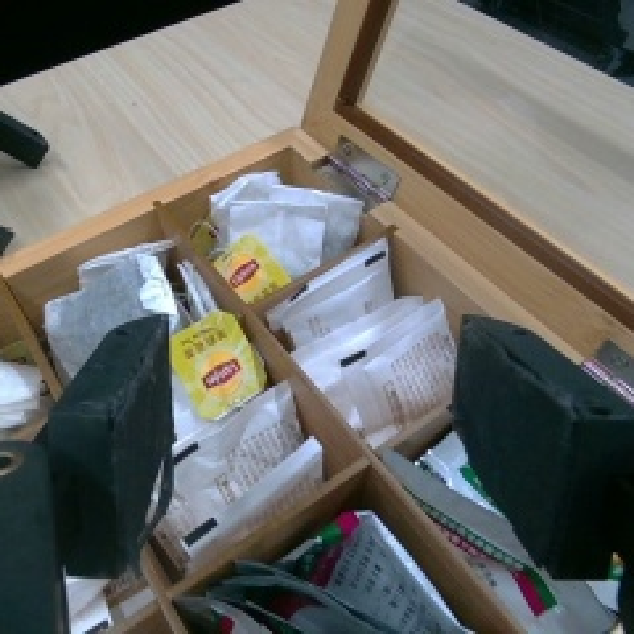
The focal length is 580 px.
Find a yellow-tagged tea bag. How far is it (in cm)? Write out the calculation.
Pixel: (215, 363)
Edge pixels: (193, 326), (239, 403)
Size in pixels = √((239 - 193)² + (403 - 326)²) = 90 px
Physical size ≈ 3.1 cm
Distance from the camera = focal length · physical size / size in pixels = 580 · 3.1 / 90 = 20.0 cm
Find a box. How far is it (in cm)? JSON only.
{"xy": [545, 162], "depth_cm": 36.1}
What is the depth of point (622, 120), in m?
0.39
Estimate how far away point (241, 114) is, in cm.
40.9
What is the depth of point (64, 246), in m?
0.23
